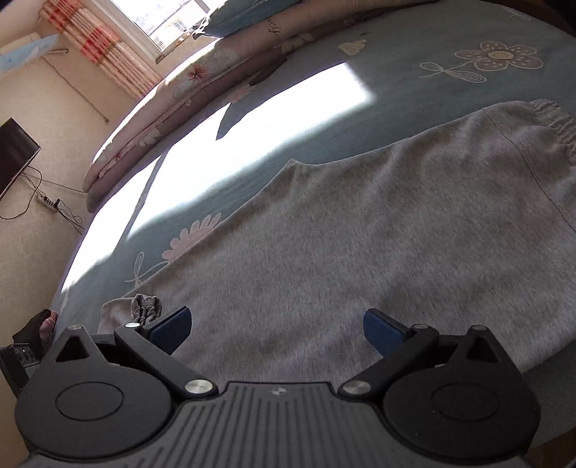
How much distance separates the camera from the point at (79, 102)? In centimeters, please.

176.5 centimeters

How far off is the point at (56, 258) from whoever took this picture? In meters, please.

1.406 meters

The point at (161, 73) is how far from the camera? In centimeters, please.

204.0 centimeters

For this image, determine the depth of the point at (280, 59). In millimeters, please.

754 millimeters

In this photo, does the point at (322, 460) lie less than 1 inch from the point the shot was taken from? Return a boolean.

False

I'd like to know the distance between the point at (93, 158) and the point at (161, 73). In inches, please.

41.7 inches

